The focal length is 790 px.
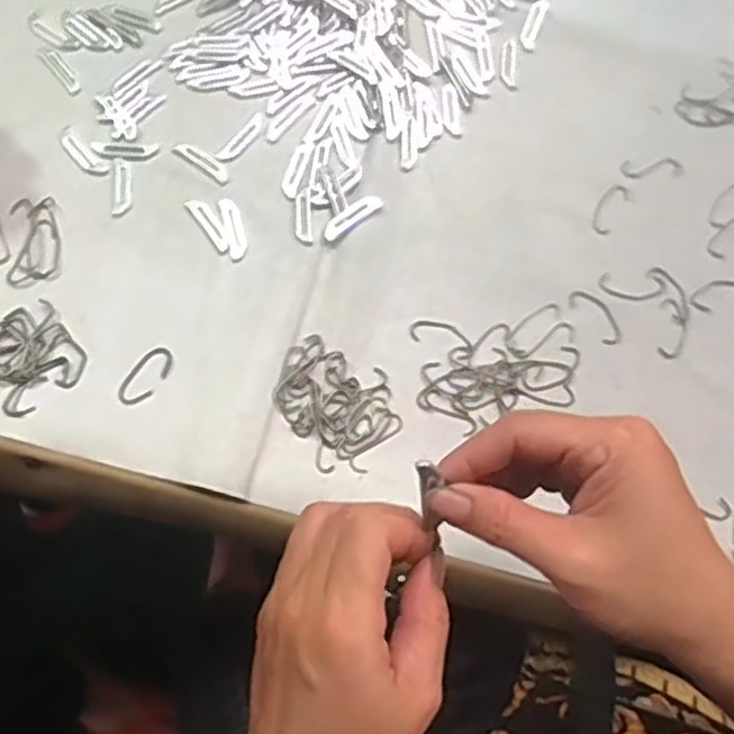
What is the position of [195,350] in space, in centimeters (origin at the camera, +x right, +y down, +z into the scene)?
(-10.0, -1.0, 45.2)

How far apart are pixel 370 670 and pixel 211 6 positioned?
1.469 ft

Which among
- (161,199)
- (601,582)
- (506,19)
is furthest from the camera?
(506,19)

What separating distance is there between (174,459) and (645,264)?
0.305 meters

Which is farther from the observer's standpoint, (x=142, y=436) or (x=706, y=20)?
(x=706, y=20)

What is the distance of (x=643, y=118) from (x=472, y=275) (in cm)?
16.6

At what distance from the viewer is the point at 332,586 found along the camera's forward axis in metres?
0.282

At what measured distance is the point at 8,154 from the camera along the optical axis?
0.478 metres

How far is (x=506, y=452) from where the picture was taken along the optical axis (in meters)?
0.295

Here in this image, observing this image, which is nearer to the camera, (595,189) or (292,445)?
(292,445)

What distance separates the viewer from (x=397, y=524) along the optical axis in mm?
304

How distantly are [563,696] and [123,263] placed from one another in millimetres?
344

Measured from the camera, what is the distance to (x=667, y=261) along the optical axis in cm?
49.1

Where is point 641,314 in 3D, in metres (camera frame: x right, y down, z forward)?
(0.163, -0.032, 0.479)

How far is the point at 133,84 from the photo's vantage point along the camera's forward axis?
50.6 centimetres

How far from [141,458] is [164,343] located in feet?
0.227

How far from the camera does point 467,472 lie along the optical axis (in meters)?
0.301

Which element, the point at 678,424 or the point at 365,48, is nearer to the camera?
the point at 678,424

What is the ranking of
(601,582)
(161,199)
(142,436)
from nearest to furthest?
(601,582), (142,436), (161,199)

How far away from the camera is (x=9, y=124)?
48.3 centimetres

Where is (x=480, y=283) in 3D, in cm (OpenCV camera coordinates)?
(6.8, -5.0, 47.9)

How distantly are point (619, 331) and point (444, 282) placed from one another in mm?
107

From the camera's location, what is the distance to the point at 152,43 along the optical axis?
521mm
